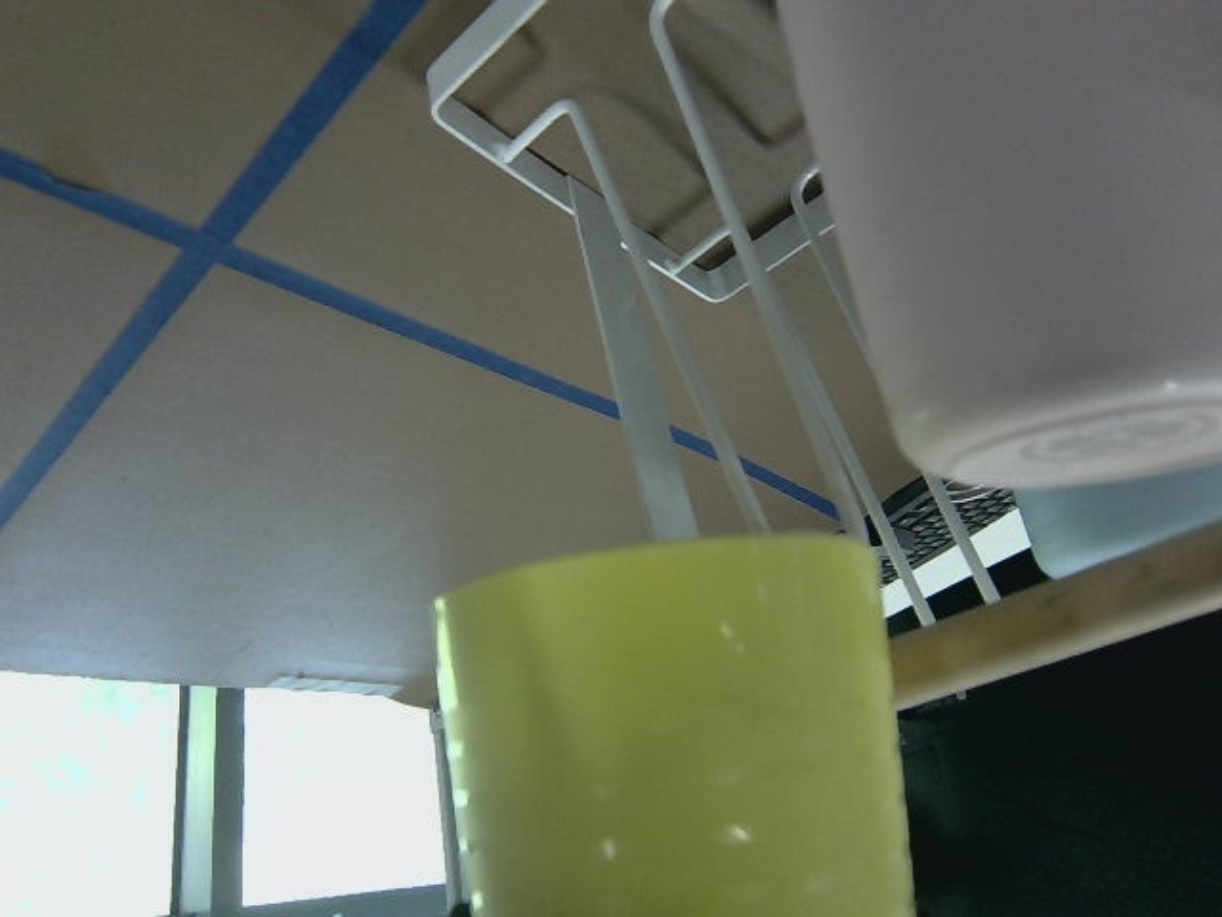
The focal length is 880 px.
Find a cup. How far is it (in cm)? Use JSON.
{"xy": [673, 744], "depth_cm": 8.8}
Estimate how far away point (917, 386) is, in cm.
11.7
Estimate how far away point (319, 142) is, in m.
0.245
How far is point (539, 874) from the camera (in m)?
0.093
